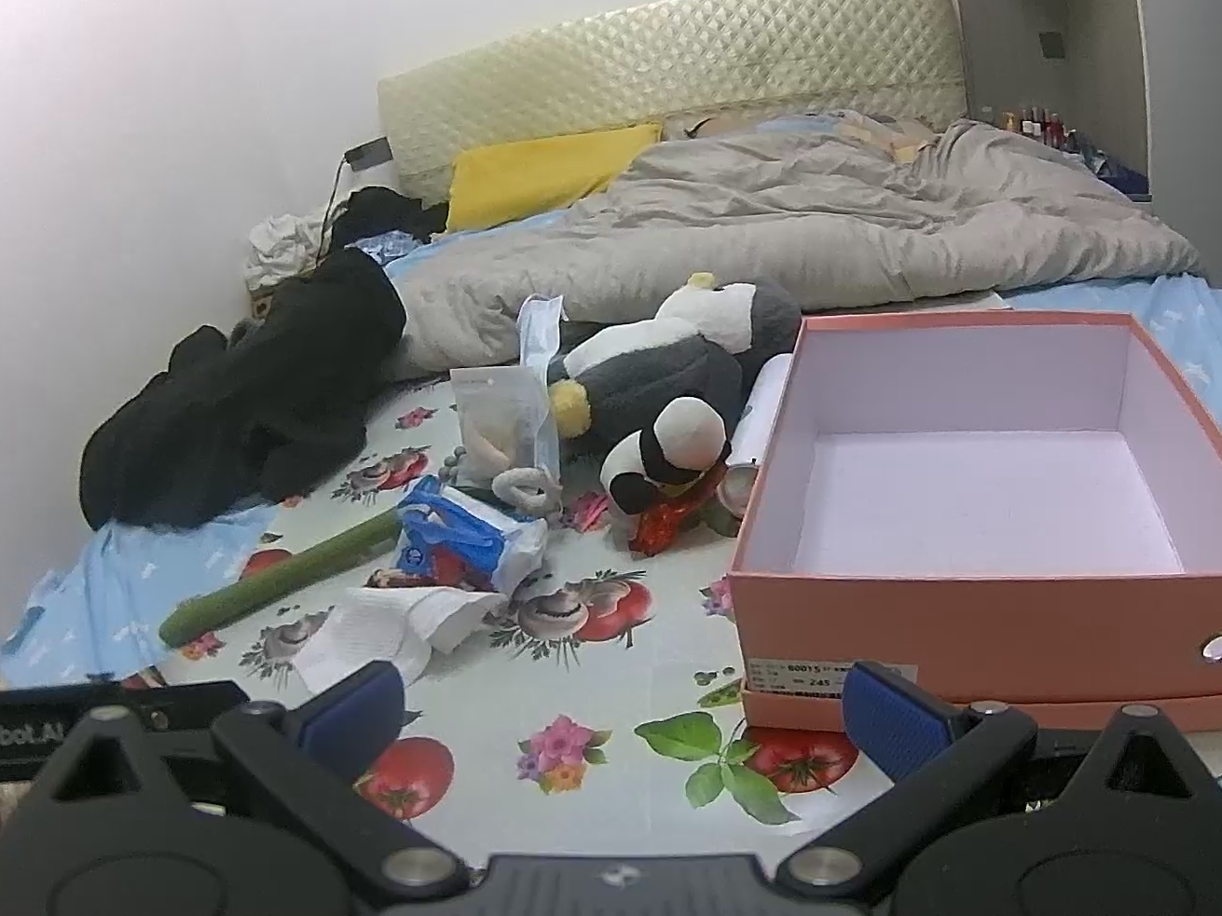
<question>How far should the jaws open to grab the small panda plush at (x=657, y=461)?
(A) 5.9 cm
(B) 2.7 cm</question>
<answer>(A) 5.9 cm</answer>
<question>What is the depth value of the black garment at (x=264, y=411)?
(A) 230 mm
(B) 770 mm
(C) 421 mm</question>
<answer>(B) 770 mm</answer>
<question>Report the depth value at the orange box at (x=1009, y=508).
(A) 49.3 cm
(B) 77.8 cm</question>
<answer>(A) 49.3 cm</answer>
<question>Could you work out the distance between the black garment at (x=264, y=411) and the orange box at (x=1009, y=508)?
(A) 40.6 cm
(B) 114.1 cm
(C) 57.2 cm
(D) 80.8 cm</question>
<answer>(D) 80.8 cm</answer>
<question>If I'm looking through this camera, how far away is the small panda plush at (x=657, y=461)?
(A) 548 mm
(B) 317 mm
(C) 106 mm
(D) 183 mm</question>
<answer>(A) 548 mm</answer>
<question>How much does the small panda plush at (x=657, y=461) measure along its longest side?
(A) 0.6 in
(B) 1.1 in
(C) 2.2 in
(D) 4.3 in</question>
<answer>(D) 4.3 in</answer>
